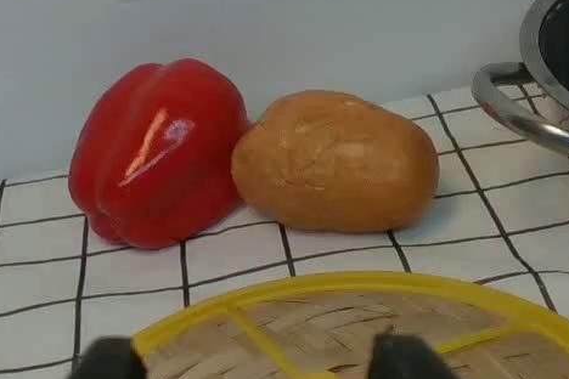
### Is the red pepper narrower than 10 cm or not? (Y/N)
Y

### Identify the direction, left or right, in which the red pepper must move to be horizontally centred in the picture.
right

